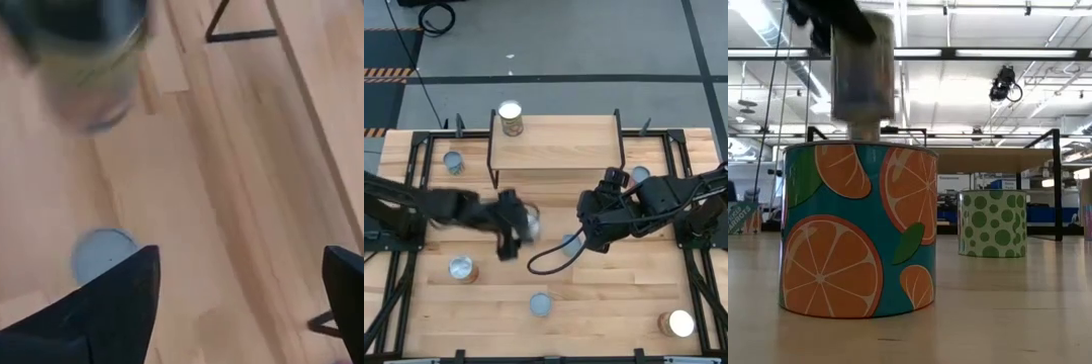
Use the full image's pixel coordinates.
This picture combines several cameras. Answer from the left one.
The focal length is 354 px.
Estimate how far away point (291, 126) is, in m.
0.496
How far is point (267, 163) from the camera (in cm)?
47.2
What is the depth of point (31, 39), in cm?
17.9
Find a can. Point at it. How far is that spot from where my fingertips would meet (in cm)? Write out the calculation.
Where the fingertips would meet: at (247, 257), depth ≈ 10.9 cm
Can: at (103, 255), depth ≈ 33.3 cm
Ahead = object depth − fingertip depth = 33.3 − 10.9 = 22.4 cm
Right of the fingertips ≈ -11.4 cm
Down from the fingertips ≈ 3.6 cm
Total distance = √(ahead² + right² + down²) = √(22.4² + (-11.4)² + 3.6²) = 25.4 cm
